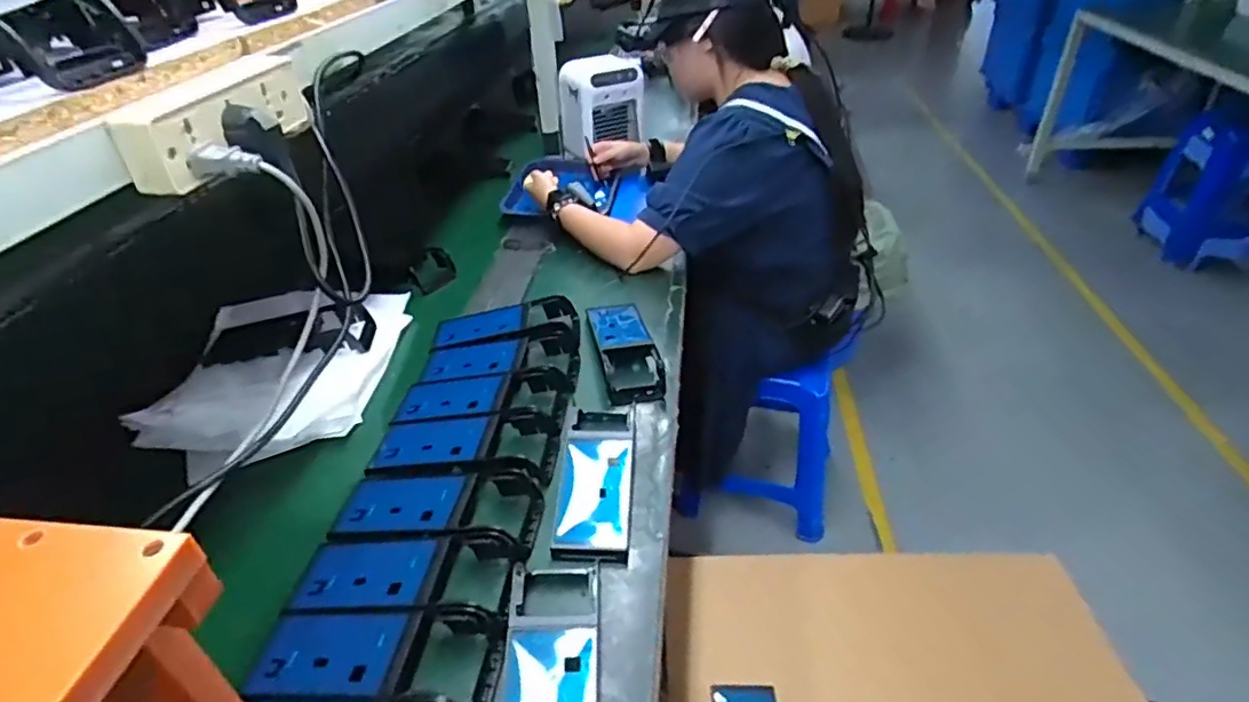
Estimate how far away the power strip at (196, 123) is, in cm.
47.8
